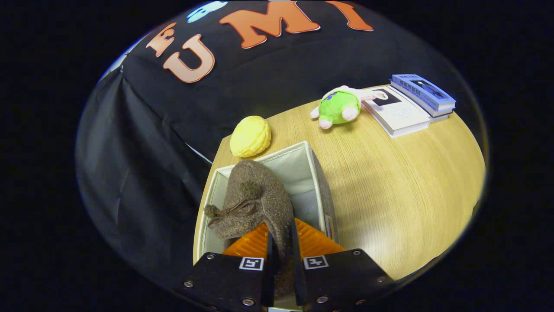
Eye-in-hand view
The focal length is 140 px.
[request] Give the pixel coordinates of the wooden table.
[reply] column 389, row 182
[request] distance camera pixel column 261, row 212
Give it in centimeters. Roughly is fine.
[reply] 13 centimeters.
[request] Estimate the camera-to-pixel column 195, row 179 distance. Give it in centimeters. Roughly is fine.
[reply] 74 centimeters.
